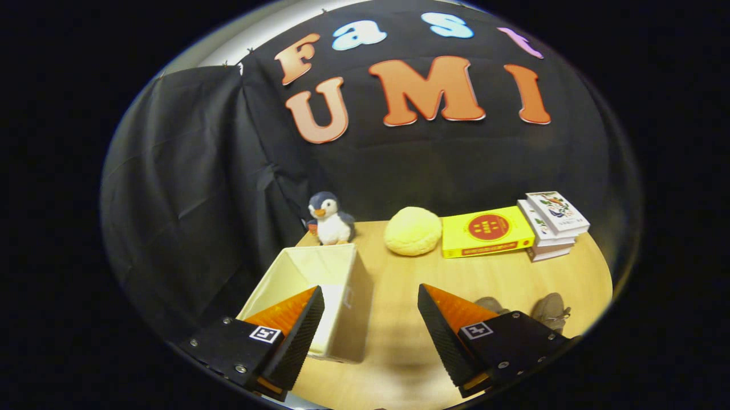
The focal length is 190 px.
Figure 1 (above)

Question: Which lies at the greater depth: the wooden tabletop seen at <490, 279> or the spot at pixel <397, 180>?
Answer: The spot at pixel <397, 180>.

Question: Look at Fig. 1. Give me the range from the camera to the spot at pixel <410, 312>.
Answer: Approximately 13.7 inches.

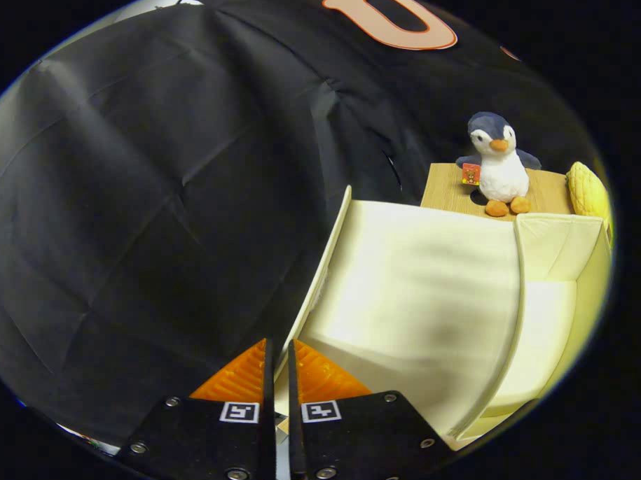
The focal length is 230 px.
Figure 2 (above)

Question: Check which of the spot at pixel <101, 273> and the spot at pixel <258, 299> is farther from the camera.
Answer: The spot at pixel <258, 299>.

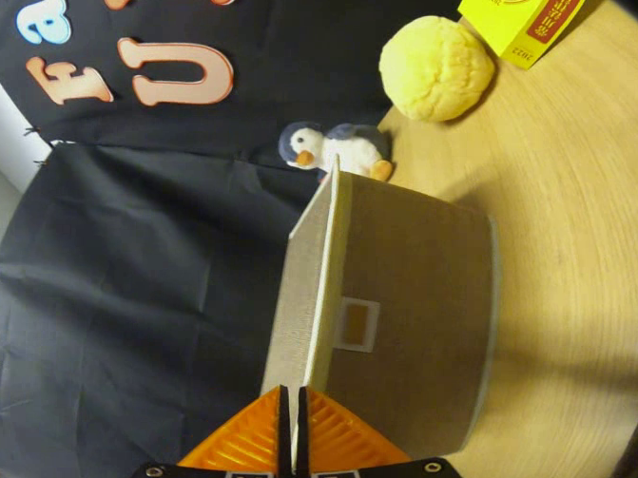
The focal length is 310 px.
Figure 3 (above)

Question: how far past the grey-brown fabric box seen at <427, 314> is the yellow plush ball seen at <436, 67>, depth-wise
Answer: Approximately 2.7 inches.

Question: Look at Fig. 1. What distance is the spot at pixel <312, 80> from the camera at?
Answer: Approximately 23.2 inches.

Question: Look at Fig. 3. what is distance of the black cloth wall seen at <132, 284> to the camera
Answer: Approximately 35.2 inches.

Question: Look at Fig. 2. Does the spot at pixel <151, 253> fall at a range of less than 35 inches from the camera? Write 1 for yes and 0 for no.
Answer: 1

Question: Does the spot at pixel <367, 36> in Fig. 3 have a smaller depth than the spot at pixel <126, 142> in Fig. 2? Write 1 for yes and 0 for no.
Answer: 0

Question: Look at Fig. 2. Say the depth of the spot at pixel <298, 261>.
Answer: Approximately 28.8 inches.

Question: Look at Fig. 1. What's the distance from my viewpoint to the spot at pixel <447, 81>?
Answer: Approximately 17.2 inches.

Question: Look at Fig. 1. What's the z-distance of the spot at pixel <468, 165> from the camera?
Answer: Approximately 23.9 inches.

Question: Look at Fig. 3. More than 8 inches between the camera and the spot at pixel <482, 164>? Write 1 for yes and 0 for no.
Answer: 1

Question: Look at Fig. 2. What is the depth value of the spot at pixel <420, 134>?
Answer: Approximately 27.3 inches.

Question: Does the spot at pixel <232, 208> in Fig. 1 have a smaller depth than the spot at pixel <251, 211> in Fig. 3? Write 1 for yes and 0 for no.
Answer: 1

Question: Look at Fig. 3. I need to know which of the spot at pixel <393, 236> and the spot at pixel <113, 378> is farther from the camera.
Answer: The spot at pixel <113, 378>.

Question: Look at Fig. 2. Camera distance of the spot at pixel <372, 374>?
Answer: Approximately 5.5 inches.

